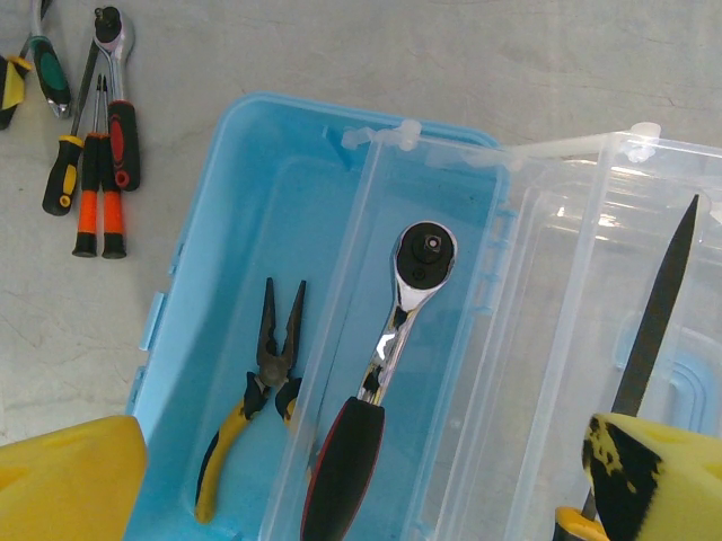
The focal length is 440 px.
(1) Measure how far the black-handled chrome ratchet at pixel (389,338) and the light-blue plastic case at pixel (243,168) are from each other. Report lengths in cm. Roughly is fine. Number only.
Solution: 14
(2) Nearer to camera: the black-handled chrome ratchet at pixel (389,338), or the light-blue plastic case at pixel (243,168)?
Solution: black-handled chrome ratchet
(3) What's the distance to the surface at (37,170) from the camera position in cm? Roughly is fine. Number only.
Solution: 35
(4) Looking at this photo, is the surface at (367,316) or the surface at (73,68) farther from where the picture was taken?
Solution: surface at (73,68)
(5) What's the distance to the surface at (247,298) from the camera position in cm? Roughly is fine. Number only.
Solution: 29
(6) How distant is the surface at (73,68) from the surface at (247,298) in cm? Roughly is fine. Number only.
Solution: 25
